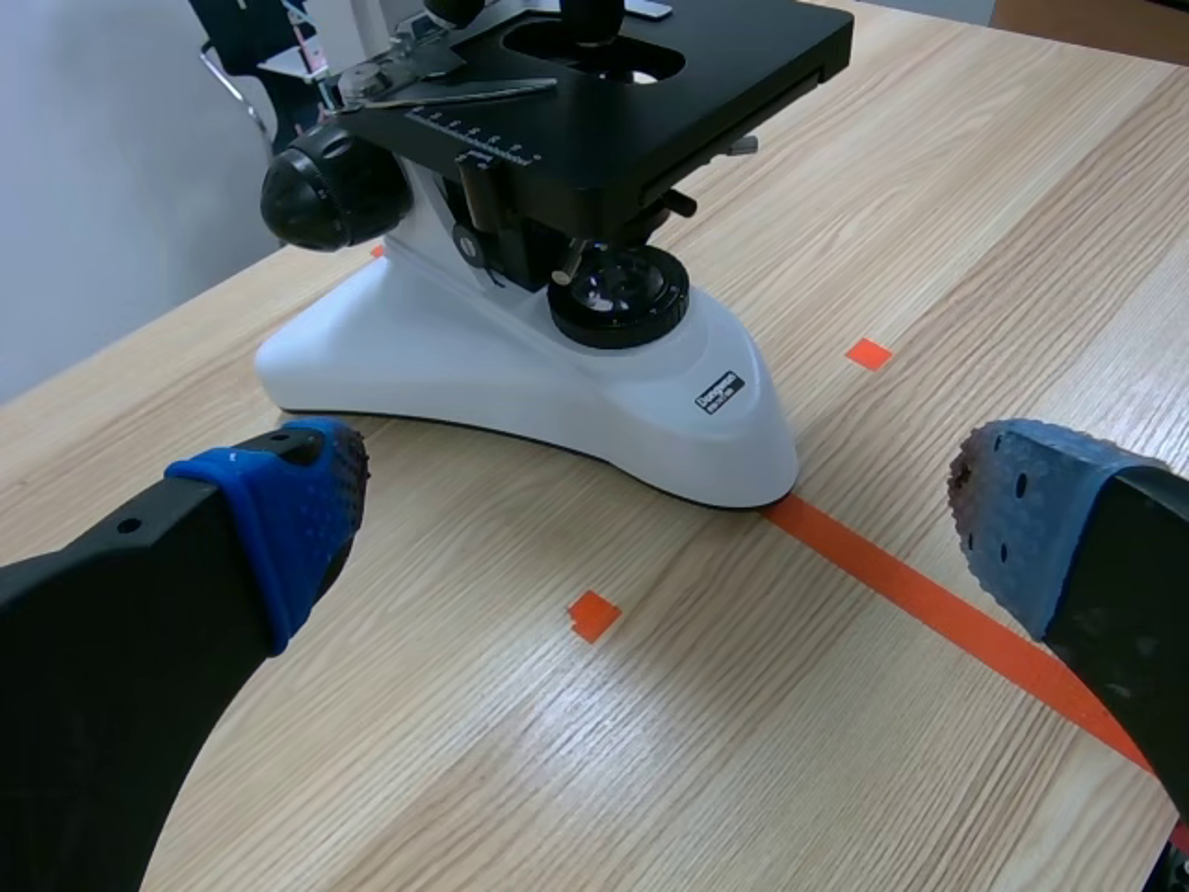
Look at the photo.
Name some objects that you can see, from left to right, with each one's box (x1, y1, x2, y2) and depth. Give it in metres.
- white microscope: [256, 0, 853, 509], 0.217 m
- orange tape: [568, 591, 622, 643], 0.325 m
- orange tape: [765, 496, 1150, 769], 0.290 m
- orange tape: [845, 338, 892, 372], 0.408 m

